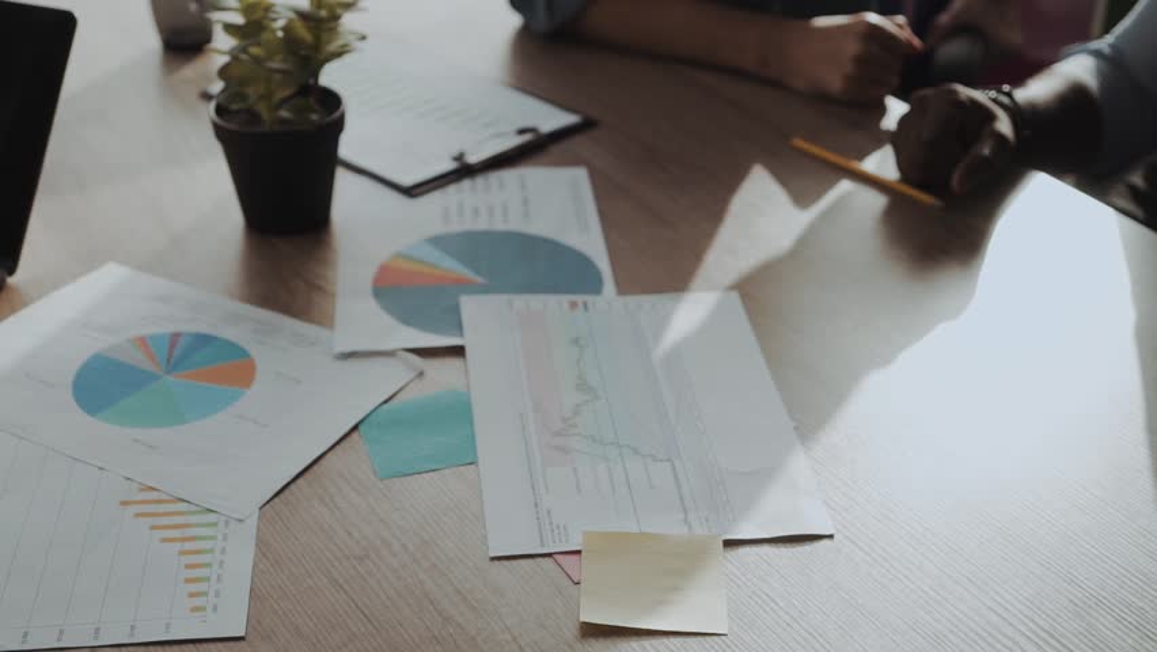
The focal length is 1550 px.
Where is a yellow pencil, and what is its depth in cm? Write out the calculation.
Pixel: (865, 173)
Opposite edges: (792, 140), (943, 205)
Span in the image = √((943 - 792)² + (205 - 140)²) = 164 px
Real span ≈ 12.8 cm
Depth = focal length × real span / span in the image = 1550 × 12.8 / 164 = 121.0 cm
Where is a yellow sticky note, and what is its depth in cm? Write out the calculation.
Pixel: (653, 582)
Opposite edges: (583, 573), (725, 590)
Span in the image = √((725 - 583)² + (590 - 573)²) = 143 px
Real span ≈ 7.7 cm
Depth = focal length × real span / span in the image = 1550 × 7.7 / 143 = 83.5 cm
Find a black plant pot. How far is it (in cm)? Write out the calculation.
Pixel: (284, 169)
Opposite edges: (277, 234), (315, 88)
Span in the image = √((315 - 277)² + (234 - 88)²) = 151 px
Real span ≈ 10.3 cm
Depth = focal length × real span / span in the image = 1550 × 10.3 / 151 = 105.7 cm
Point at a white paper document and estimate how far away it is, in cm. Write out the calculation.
Pixel: (630, 423)
Opposite edges: (470, 385), (810, 466)
Span in the image = √((810 - 470)² + (466 - 385)²) = 350 px
Real span ≈ 20.9 cm
Depth = focal length × real span / span in the image = 1550 × 20.9 / 350 = 92.6 cm
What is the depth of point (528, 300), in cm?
102.6
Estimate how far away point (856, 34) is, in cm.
129.9
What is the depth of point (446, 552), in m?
0.838
